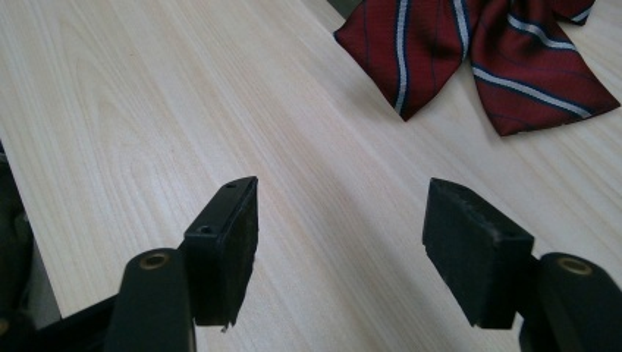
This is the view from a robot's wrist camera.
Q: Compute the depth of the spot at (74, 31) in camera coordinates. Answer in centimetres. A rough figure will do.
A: 23
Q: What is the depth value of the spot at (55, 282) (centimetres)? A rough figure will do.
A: 18
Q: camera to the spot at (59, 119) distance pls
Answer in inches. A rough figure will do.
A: 8
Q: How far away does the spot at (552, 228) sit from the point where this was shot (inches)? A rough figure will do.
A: 6
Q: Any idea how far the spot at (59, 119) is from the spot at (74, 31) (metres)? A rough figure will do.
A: 0.07
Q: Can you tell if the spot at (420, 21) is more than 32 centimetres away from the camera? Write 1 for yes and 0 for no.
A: 0
